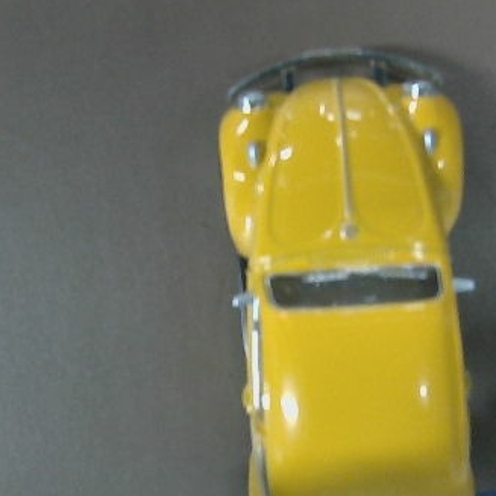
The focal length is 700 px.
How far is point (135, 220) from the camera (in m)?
0.16
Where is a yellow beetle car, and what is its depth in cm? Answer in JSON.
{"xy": [342, 158], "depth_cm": 13.0}
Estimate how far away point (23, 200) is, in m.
0.16
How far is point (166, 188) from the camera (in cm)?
15.9
